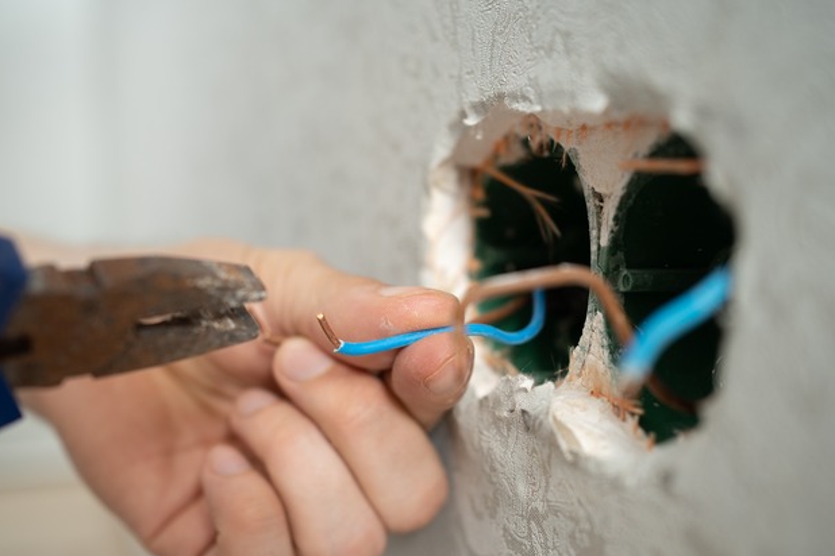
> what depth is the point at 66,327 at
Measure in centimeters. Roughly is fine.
19
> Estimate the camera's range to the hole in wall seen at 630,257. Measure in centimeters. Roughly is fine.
21
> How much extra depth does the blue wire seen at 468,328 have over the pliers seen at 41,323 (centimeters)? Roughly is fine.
3
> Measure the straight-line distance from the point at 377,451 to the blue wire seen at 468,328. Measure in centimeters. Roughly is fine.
4
